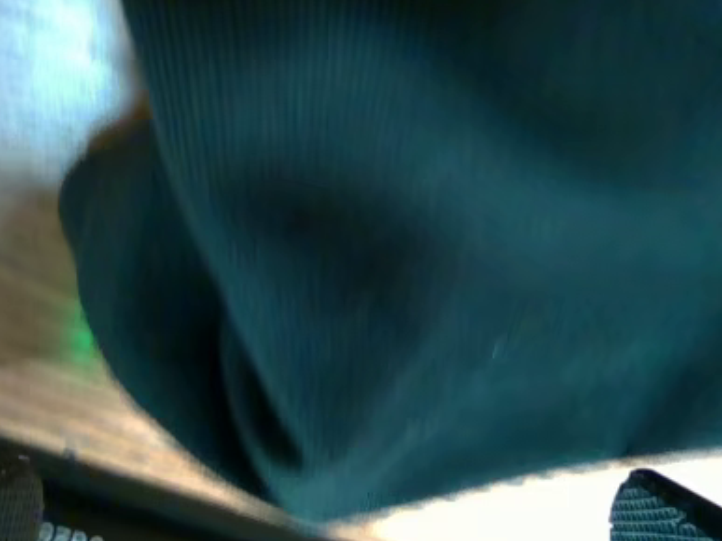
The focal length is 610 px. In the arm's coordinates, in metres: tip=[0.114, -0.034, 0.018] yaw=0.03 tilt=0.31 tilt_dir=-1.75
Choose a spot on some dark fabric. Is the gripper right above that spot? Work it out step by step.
Dark fabric: at (653, 293)
Where the gripper would land: (337, 338)
Gap right in the image ≈ 0.052 m
Gap up in the image ≈ 0.021 m
Image right, in the arm's axes = (cos(yaw), sin(yaw)) = (cos(0.03), sin(0.03)) = (1.000, 0.030)
Image up, in the arm's axes = (-sin(yaw), cos(yaw)) = (-0.030, 1.000)
Move = gap right × image right + gap up × image up = 0.052 × (1.000, 0.030) + 0.021 × (-0.030, 1.000) = (0.051, 0.023) m
Target = tip + move = (0.114, -0.034) + (0.051, 0.023) = (0.165, -0.011) m
Distance to move = √(0.051² + 0.023²) = 0.056 m
Lined up (within 0.02 m)? 0.056 ≥ 0.02, so no
